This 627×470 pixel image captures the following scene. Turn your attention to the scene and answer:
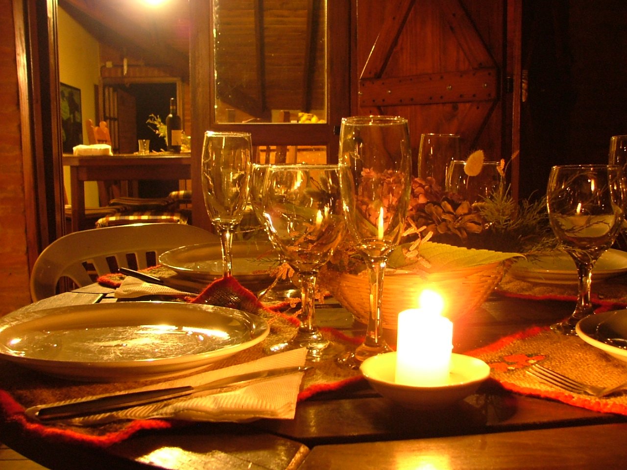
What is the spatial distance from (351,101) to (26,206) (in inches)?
66.6

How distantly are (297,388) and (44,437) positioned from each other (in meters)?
0.20

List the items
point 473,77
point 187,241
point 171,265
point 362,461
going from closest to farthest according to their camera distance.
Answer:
point 362,461 < point 171,265 < point 187,241 < point 473,77

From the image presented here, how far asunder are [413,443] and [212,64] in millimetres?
3015

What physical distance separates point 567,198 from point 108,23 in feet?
24.9

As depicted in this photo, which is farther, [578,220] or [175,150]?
[175,150]

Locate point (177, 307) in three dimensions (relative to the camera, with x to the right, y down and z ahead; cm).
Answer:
(-16, 9, 77)

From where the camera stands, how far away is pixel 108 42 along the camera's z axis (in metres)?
9.02

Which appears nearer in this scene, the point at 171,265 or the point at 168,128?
the point at 171,265

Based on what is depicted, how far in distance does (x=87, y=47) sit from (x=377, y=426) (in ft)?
29.5

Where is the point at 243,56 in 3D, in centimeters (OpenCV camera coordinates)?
(-38, -98, 348)

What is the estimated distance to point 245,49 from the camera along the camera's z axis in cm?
347

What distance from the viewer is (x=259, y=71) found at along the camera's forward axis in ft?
11.9

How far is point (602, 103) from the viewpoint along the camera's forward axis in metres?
4.46

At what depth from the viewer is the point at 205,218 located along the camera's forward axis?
339 centimetres

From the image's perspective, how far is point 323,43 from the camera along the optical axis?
339 cm

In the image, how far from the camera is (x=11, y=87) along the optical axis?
114 inches

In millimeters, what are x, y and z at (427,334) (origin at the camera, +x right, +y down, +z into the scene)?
(97, 85, 539)

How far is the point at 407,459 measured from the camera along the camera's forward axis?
45 centimetres

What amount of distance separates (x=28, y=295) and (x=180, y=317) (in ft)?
8.43

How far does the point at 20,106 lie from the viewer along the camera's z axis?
290cm

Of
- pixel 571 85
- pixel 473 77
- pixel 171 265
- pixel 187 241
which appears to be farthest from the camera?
pixel 571 85

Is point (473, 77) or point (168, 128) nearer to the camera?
point (473, 77)
